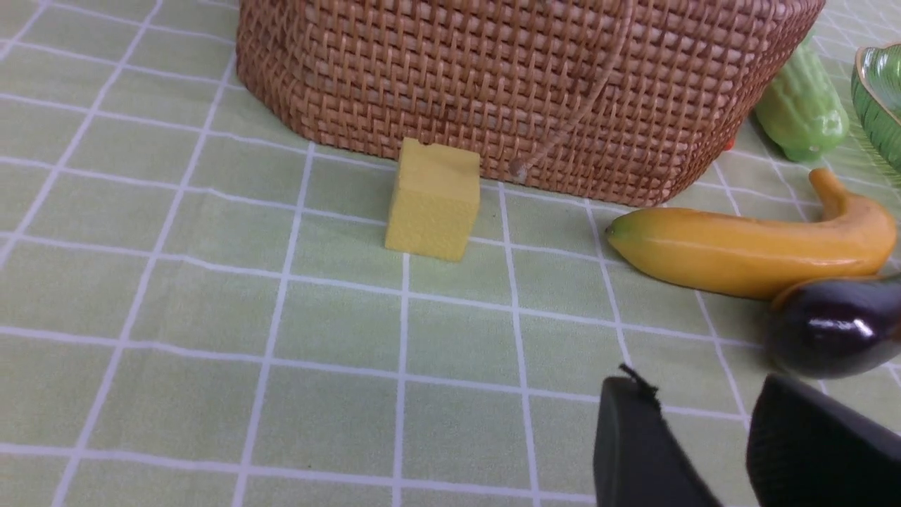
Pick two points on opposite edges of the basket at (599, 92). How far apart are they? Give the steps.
Actual size ≈ 23.5 cm
Edge pixels: (263, 103), (754, 103)
Apparent size = 754 − 263 = 491 px
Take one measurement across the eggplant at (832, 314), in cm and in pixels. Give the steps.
Actual size ≈ 4.0 cm
Edge pixels: (830, 279), (837, 378)
Apparent size = √((837 − 830)² + (378 − 279)²) = 99 px
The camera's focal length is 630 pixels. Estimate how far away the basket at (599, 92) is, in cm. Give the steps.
Depth = focal length × actual size / apparent size = 630 × 23.5 / 491 = 30.2 cm
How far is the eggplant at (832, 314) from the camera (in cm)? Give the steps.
Depth = focal length × actual size / apparent size = 630 × 4.0 / 99 = 25.5 cm
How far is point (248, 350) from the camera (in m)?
0.21
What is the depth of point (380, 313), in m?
0.24
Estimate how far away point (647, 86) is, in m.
0.28
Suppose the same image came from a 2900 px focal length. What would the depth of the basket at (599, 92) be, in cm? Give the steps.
Depth = focal length × actual size / apparent size = 2900 × 23.5 / 491 = 138.8 cm
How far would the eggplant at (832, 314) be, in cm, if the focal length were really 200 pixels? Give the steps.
Depth = focal length × actual size / apparent size = 200 × 4.0 / 99 = 8.1 cm
